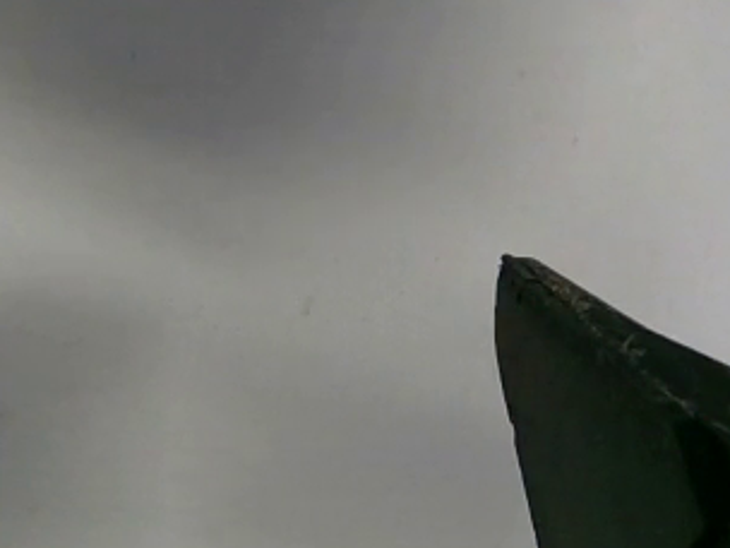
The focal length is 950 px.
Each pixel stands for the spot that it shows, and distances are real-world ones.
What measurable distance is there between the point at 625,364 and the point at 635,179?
0.32 meters

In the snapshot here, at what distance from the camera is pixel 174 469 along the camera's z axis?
0.892 ft

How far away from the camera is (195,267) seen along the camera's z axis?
0.867 feet

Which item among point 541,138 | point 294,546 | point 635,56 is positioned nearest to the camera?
point 294,546

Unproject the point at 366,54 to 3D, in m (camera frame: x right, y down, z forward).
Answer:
(0.000, -0.069, 0.292)

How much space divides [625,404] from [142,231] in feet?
0.57

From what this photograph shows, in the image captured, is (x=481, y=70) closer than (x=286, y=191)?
No

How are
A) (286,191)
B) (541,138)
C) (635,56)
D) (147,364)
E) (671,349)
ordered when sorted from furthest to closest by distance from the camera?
(635,56) → (541,138) → (286,191) → (147,364) → (671,349)

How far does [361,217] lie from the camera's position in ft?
0.99

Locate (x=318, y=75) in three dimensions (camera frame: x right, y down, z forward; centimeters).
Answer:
(-1.4, -6.0, 28.1)

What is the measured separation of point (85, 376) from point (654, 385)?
18.3 cm

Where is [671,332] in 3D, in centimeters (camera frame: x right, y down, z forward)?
(13.5, 2.5, 44.0)

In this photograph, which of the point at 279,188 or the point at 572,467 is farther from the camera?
the point at 279,188

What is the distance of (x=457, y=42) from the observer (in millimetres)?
318

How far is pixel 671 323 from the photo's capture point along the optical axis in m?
0.44

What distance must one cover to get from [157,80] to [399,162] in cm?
9.5

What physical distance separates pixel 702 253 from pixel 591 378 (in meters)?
0.36

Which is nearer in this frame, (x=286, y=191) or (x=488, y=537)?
(x=286, y=191)

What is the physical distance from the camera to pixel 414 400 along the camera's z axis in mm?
334

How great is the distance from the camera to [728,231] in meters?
0.46

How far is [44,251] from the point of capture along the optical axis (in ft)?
0.76

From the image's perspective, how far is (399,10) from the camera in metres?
0.30

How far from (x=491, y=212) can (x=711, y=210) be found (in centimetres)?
15.4
